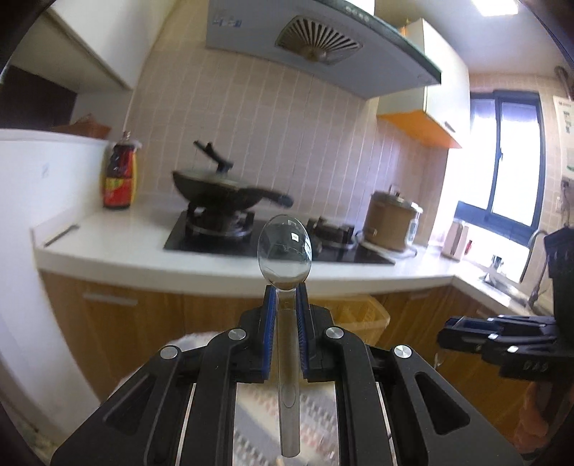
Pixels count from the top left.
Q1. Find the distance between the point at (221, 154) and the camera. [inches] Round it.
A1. 35

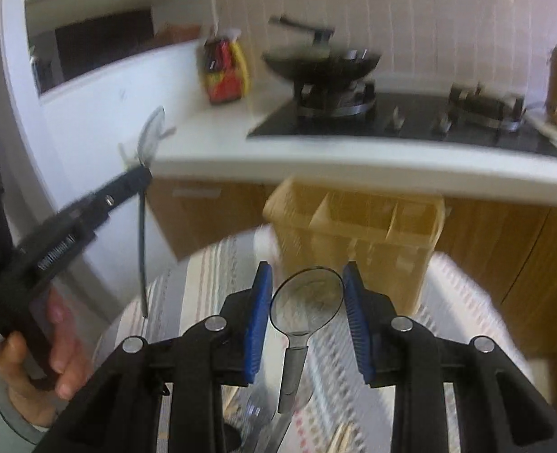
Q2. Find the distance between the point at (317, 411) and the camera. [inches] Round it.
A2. 10

